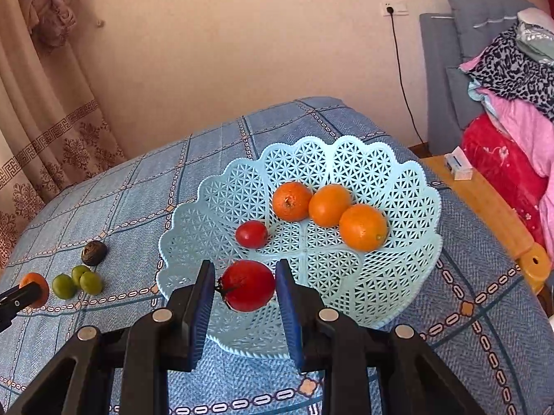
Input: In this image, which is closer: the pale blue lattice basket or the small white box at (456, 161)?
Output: The pale blue lattice basket.
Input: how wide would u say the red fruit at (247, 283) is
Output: 26 mm.
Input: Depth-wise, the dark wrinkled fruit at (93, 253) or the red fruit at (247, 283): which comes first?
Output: The red fruit.
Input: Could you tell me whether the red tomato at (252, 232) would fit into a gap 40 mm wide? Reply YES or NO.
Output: YES.
